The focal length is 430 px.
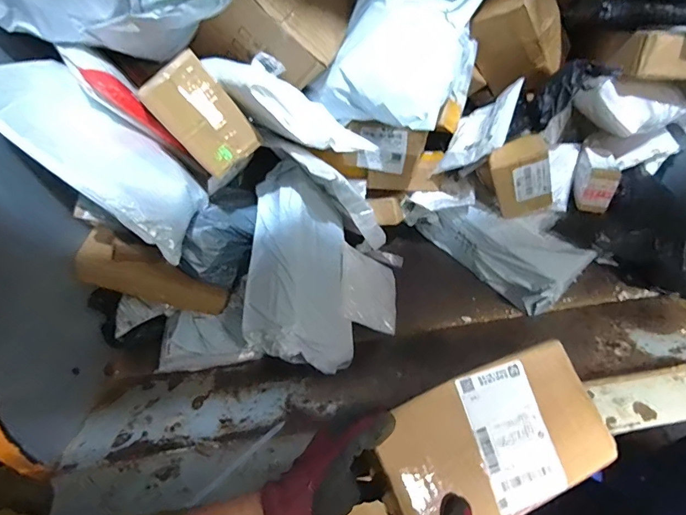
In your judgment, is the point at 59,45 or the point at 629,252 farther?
the point at 629,252

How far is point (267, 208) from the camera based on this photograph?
693 mm

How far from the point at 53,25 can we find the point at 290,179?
34.2 cm

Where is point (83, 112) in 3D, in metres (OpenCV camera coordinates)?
(-0.335, -0.185, 0.588)

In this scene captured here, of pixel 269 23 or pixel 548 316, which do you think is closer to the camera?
pixel 269 23

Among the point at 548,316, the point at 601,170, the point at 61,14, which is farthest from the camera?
the point at 548,316

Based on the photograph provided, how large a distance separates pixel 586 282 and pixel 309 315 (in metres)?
0.53

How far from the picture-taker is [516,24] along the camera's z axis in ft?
2.00

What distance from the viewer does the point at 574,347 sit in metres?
0.62

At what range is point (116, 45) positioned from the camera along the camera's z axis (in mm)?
606

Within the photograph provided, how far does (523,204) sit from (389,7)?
1.161 feet

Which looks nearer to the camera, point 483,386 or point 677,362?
point 483,386

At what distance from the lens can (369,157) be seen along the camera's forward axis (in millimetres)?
687

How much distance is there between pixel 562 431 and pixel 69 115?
689 mm

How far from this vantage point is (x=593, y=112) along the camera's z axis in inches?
27.31

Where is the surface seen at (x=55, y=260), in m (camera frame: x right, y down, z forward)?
(-0.406, 0.006, 0.630)

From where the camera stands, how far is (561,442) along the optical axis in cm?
41.2

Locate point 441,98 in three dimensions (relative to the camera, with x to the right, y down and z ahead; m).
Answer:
(0.129, -0.203, 0.561)

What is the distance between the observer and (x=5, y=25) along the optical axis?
554mm

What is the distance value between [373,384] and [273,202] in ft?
1.05

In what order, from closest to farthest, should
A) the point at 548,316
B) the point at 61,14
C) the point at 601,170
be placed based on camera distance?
the point at 61,14
the point at 601,170
the point at 548,316

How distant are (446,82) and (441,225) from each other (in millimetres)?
282

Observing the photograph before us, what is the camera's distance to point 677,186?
2.313ft
